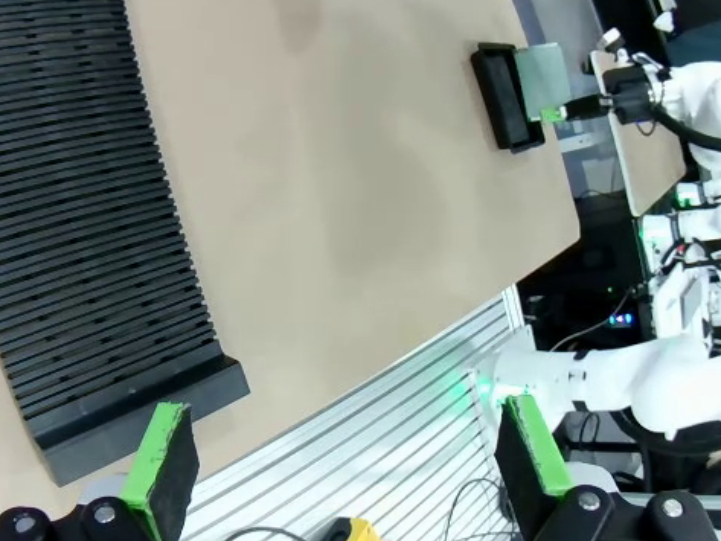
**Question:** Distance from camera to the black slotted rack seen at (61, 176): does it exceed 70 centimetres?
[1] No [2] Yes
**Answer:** [1] No

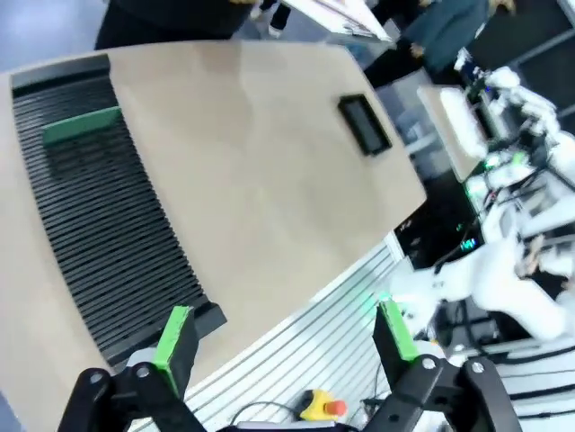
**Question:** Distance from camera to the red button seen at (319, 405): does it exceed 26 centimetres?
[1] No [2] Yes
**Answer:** [2] Yes

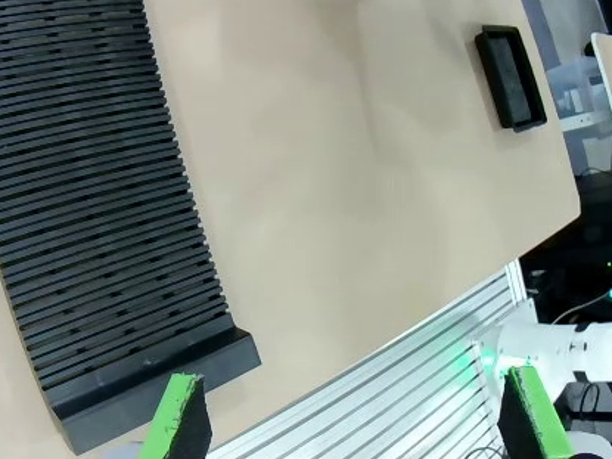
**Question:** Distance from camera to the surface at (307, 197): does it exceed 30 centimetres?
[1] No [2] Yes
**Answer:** [2] Yes

